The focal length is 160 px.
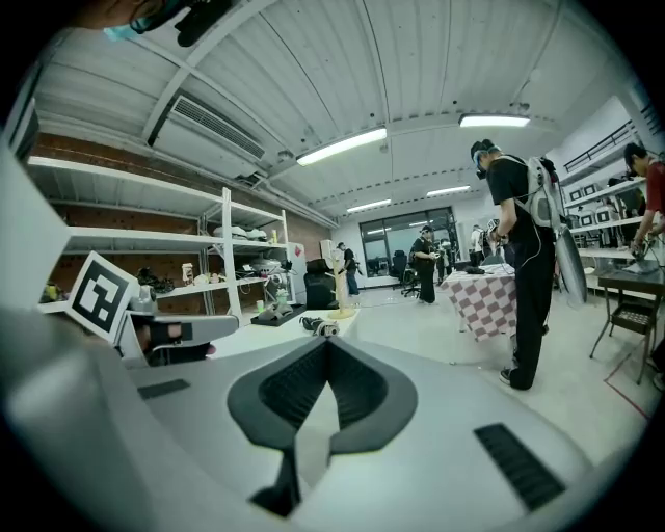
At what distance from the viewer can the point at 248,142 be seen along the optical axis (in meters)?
1.515

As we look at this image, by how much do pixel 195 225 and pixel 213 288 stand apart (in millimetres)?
996

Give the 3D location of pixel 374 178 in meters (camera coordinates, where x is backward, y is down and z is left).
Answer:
(-3.287, -1.892, -1.005)

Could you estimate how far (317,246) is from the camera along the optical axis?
479.3 cm

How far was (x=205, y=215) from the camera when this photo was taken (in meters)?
1.633

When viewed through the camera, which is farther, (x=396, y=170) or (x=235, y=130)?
(x=396, y=170)

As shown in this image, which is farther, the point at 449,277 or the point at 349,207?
the point at 349,207

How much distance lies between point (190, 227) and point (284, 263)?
1.292 m

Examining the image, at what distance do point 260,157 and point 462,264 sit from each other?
2.742 meters

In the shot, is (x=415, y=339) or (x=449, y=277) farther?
(x=415, y=339)

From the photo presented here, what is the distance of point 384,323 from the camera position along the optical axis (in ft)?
7.787

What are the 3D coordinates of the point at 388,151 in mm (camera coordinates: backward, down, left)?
(-2347, -1932, -1011)

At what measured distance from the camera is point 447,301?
263.6 centimetres

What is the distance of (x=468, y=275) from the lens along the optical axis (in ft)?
3.557

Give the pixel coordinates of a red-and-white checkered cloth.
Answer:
[484, 295]

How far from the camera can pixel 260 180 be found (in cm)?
218.6

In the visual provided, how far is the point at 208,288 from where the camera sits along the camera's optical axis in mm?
1145

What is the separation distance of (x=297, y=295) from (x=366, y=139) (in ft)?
7.760
